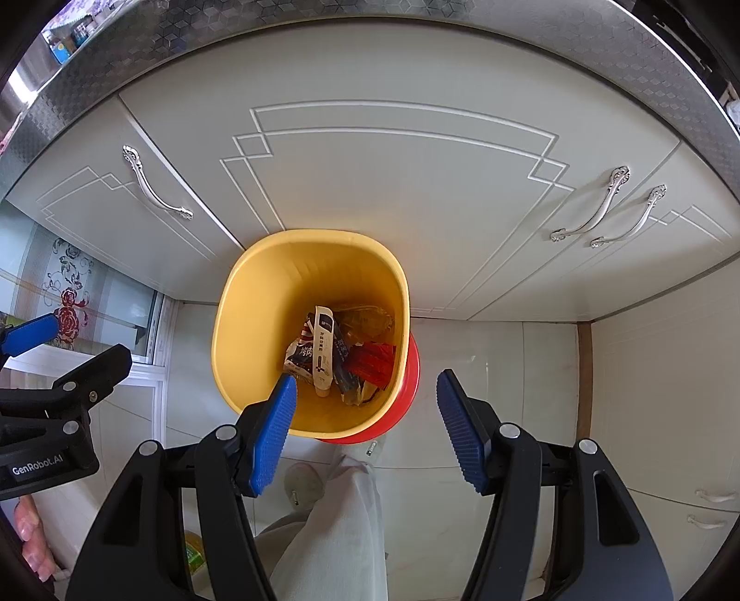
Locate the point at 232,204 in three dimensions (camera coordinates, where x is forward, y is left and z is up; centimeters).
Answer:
(27.0, 14.8, 10.8)

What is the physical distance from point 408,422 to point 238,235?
60.9cm

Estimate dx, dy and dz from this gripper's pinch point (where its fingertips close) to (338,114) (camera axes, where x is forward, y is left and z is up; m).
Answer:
(0.026, 0.022, 0.160)

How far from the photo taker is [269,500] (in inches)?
25.43

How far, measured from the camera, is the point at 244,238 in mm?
348

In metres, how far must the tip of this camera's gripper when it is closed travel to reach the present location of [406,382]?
0.386

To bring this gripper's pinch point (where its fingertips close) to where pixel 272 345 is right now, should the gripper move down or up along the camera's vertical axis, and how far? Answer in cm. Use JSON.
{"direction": "down", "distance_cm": 2.9}

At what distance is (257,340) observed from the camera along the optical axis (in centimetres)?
38.2

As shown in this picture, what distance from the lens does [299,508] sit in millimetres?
595

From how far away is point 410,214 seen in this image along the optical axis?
27.4 centimetres

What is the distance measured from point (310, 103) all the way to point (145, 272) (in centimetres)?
59.2

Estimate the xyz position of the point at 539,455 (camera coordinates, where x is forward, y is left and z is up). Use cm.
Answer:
(6.1, -4.8, -4.2)

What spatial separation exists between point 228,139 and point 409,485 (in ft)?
2.675

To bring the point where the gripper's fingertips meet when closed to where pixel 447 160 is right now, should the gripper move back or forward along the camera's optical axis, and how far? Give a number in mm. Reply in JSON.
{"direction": "forward", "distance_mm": 61}

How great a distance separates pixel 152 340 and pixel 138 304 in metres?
0.125

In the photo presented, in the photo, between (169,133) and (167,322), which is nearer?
(169,133)

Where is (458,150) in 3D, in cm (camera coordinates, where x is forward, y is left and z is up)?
(17.8, -6.4, 11.1)

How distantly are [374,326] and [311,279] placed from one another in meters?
0.113

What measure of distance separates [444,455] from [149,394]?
0.959m

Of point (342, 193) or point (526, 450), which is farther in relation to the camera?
point (342, 193)

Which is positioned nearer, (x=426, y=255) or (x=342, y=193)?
(x=342, y=193)

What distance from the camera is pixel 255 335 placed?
1.230 ft

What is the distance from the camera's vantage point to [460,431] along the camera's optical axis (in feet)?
0.284

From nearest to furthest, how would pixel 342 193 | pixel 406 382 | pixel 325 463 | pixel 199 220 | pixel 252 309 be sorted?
pixel 342 193 < pixel 199 220 < pixel 252 309 < pixel 406 382 < pixel 325 463

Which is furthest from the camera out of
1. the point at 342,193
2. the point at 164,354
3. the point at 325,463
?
the point at 164,354

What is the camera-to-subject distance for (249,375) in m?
0.341

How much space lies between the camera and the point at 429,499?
2.108ft
